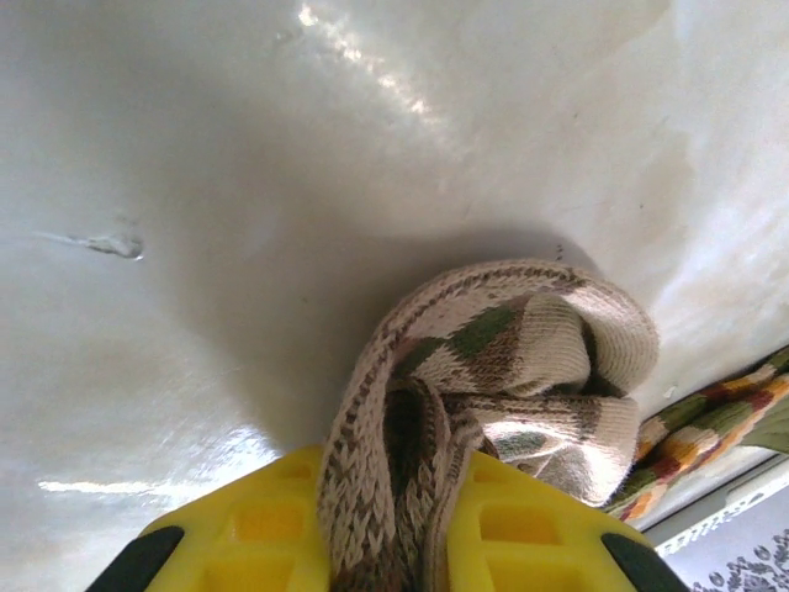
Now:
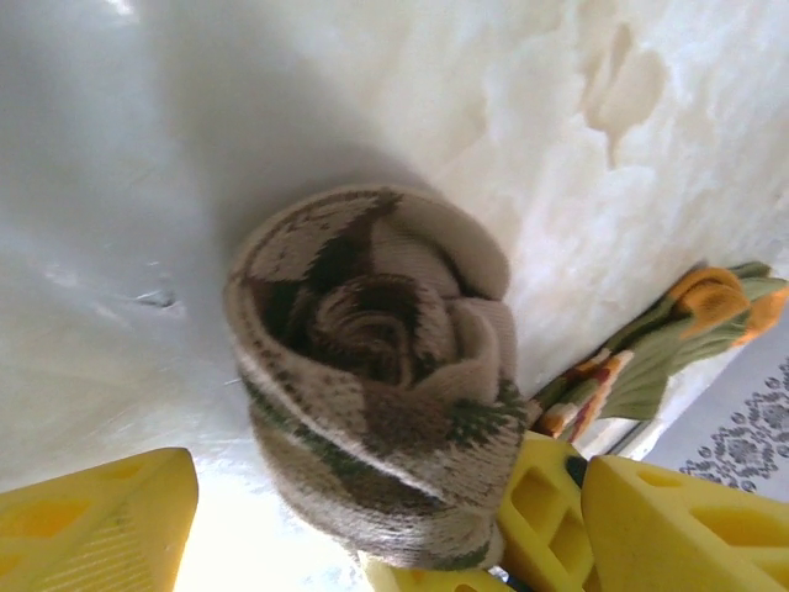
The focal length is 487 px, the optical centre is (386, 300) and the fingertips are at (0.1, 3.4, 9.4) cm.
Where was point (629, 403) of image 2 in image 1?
[781, 433]
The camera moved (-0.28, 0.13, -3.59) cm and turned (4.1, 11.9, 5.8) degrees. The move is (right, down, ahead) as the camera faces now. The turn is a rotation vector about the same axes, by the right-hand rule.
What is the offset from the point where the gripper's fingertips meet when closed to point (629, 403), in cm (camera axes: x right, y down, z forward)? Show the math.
In image 1: (781, 433)
Lens distortion: too large to triangulate
Depth by eye ~ 29.9 cm
Right of the camera ~ 15.1 cm
Down from the camera ~ 6.4 cm
From the fingertips = (right, down, depth) - fingertips = (15.1, 6.4, 29.9) - (0.1, 3.4, 9.4) = (15.0, 3.0, 20.5) cm
Between the fingers? no
